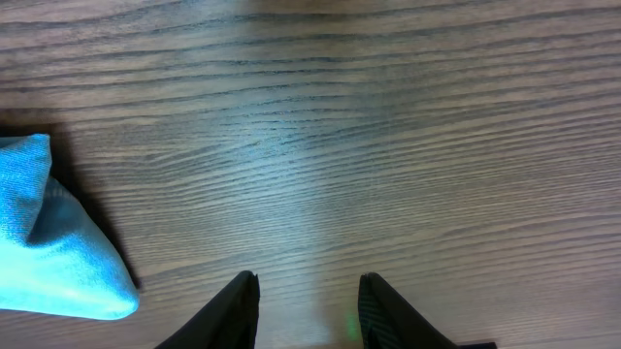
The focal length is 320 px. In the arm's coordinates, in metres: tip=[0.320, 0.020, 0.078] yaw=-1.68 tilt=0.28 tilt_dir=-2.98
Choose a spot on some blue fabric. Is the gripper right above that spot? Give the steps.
Blue fabric: at (63, 271)
Going straight down, the gripper lands at: (295, 135)
Error right in the image ≈ -0.135 m
Error up in the image ≈ -0.070 m
Image right, in the arm's axes = (cos(yaw), sin(yaw)) = (cos(-1.68), sin(-1.68)) = (-0.109, -0.994)
Image up, in the arm's axes = (-sin(yaw), cos(yaw)) = (0.994, -0.109)
Move = error right × image right + error up × image up = -0.135 × (-0.109, -0.994) + (-0.070) × (0.994, -0.109) = (-0.055, 0.142) m
New position = tip + move = (0.320, 0.020) + (-0.055, 0.142) = (0.265, 0.162) m
Length of the move = √((-0.055)² + 0.142²) = 0.152 m
Lined up (within 0.02 m)? 0.152 ≥ 0.02, so no
